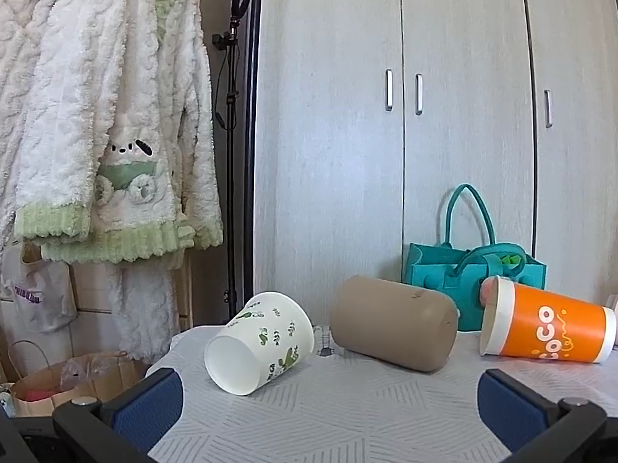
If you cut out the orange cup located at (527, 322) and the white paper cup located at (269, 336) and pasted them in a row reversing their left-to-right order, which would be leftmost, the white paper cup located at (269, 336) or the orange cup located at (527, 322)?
the orange cup

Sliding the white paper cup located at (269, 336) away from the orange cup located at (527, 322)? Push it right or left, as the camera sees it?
left

